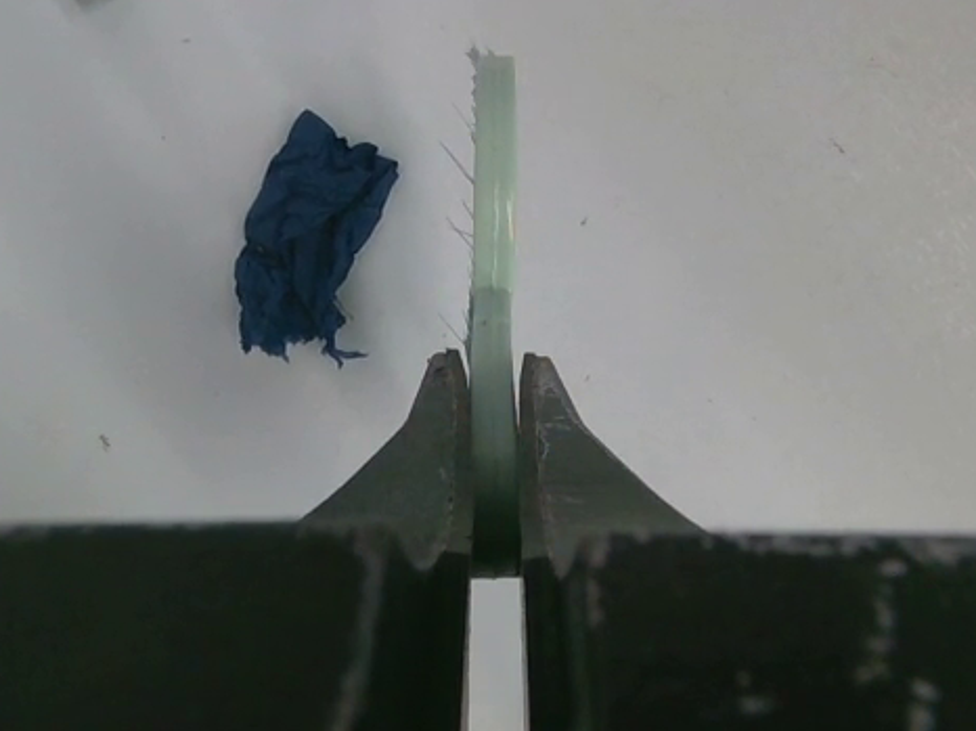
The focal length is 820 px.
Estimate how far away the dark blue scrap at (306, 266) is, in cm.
38.5
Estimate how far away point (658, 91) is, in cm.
37.3
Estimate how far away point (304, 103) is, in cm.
39.0
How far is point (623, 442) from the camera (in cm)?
37.8
